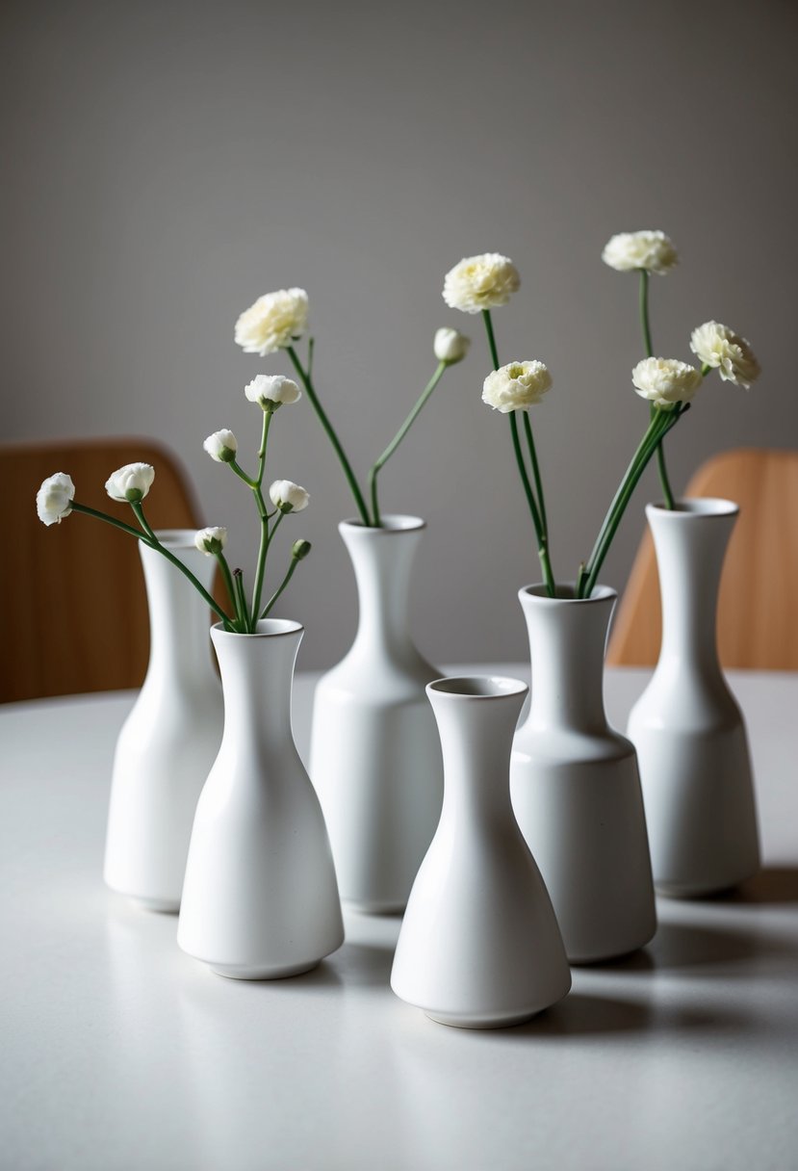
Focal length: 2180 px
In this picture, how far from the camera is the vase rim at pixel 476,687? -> The vase rim at pixel 476,687 sits about 868 mm away.
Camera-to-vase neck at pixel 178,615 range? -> About 977 mm.
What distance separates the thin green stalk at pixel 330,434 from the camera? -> The depth is 947 mm.
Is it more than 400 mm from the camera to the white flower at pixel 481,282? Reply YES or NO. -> YES
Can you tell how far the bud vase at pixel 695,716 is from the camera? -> 989 mm.
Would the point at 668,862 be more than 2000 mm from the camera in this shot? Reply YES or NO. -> NO
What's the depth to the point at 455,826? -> Roughly 851 mm from the viewpoint.
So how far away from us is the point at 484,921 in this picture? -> It's roughly 837 mm from the lens.
